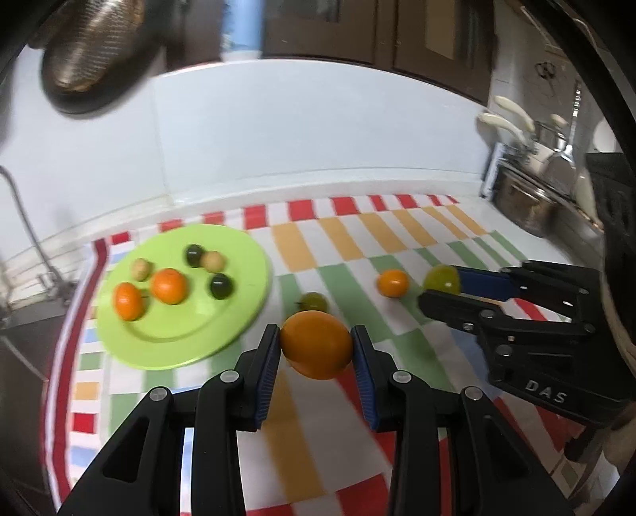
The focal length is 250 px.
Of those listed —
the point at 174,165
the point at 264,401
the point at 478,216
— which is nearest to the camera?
the point at 264,401

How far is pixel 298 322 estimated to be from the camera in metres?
0.12

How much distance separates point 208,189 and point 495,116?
61.0cm

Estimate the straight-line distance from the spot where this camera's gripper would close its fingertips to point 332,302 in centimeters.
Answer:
12.2

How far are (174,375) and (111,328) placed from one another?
9.5cm

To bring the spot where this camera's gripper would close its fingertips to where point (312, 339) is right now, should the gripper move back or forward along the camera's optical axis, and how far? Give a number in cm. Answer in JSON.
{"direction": "back", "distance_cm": 2.2}

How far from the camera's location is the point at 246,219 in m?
0.36

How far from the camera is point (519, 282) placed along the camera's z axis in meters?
0.12

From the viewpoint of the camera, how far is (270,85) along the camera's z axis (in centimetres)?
26.4

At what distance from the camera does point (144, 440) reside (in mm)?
46

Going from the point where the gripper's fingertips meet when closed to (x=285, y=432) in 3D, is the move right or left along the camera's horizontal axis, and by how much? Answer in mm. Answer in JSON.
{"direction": "left", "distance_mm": 22}

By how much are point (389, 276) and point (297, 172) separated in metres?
0.23

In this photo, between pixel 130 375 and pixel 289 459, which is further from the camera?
pixel 130 375

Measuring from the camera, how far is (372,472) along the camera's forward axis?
12.7 cm

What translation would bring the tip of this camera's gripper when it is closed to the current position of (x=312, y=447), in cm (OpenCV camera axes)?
(-0.2, 9.5, 1.3)

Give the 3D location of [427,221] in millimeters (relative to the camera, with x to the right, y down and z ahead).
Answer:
(198, -85, 394)

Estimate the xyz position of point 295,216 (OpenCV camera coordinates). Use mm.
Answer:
(-30, -82, 374)

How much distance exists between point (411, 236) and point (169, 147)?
385 millimetres

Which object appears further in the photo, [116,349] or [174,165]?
[174,165]

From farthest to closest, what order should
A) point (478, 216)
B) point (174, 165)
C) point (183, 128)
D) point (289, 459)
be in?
point (478, 216) → point (174, 165) → point (183, 128) → point (289, 459)

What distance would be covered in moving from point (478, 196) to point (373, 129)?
0.39 m

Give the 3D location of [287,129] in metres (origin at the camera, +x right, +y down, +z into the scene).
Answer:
(-0.041, -0.207, 0.319)

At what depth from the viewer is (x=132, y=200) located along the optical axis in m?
0.29

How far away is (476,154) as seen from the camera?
464 millimetres

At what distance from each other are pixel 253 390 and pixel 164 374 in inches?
6.36

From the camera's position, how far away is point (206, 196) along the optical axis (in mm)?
338

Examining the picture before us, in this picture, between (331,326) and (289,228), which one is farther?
(289,228)
